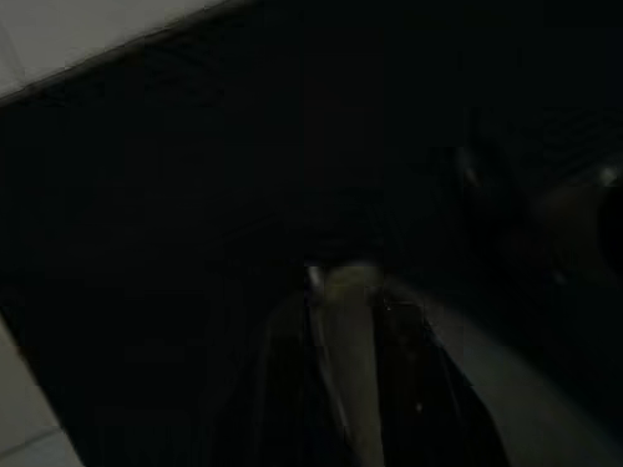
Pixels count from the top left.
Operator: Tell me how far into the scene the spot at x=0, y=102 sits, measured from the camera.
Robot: Approx. 61 cm.
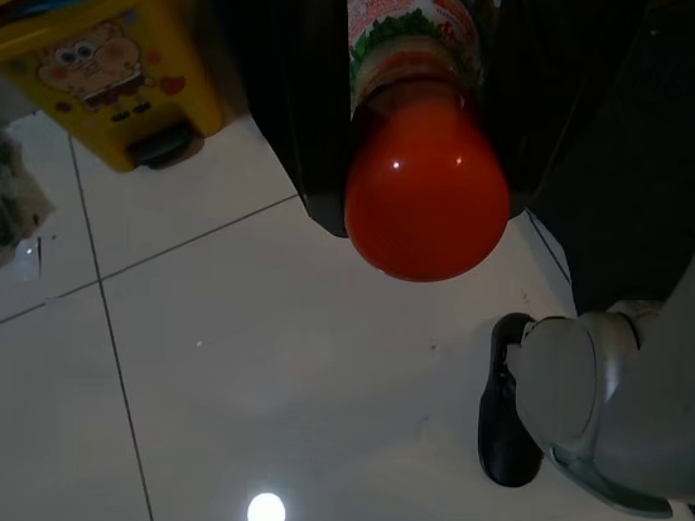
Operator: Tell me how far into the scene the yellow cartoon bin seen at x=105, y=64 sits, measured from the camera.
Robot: Approx. 56 cm.
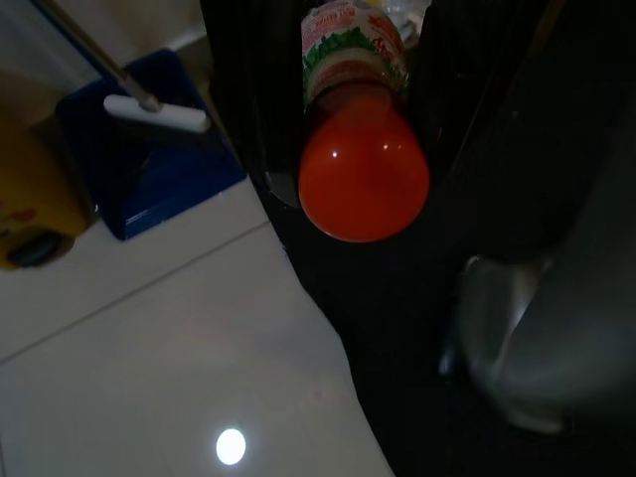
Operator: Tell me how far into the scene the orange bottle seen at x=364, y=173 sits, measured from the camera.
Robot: Approx. 7 cm.
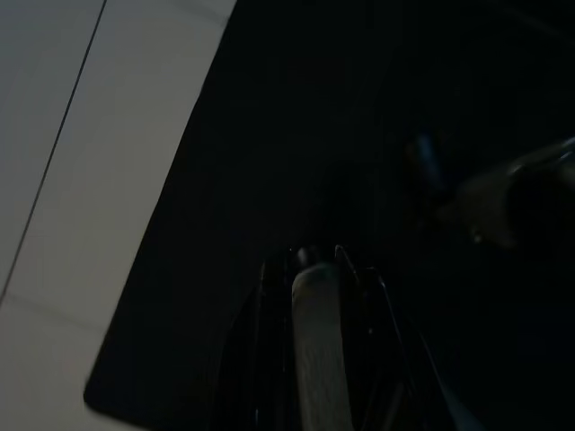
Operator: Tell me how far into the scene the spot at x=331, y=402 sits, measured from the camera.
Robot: Approx. 9 cm.
